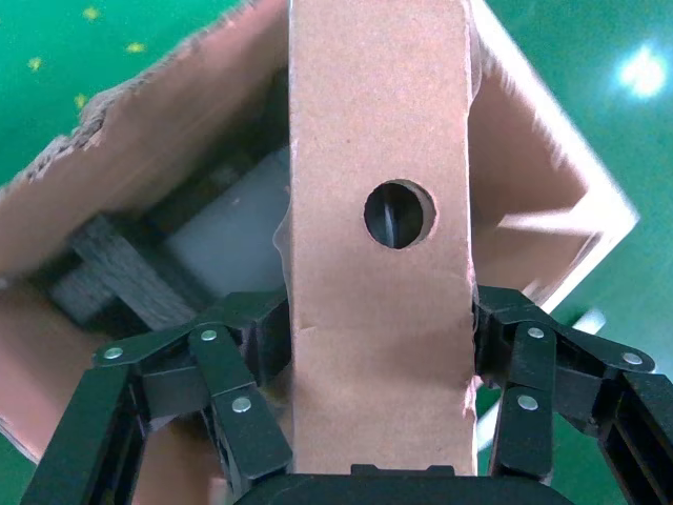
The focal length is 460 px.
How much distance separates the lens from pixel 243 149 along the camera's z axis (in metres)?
0.51

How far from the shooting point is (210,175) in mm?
505

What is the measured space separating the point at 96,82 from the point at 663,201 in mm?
700

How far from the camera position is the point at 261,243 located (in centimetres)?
52.8

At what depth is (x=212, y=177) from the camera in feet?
1.67

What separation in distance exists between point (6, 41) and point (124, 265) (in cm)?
27.2

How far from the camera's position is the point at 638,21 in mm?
566

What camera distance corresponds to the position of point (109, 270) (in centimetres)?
40.8

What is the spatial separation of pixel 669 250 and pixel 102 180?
26.50 inches

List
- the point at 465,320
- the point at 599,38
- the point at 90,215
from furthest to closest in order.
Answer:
the point at 599,38
the point at 90,215
the point at 465,320

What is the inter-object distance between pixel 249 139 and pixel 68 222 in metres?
0.20

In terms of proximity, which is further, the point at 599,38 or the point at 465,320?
the point at 599,38

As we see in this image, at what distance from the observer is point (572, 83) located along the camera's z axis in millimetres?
559

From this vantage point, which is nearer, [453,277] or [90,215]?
[453,277]

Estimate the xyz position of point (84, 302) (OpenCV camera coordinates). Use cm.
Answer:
(-22.3, 4.4, 41.3)

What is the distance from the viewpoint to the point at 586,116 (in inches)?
22.27

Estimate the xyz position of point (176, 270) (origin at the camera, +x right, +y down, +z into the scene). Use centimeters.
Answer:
(-16.7, 1.9, 48.3)

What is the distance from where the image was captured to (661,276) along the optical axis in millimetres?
598

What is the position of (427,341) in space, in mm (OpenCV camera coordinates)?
(25, 24, 123)

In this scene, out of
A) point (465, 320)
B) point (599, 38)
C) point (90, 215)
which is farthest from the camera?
point (599, 38)

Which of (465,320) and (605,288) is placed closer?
(465,320)

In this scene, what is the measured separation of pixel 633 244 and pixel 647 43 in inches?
10.15

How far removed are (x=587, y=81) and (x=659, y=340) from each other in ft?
1.19
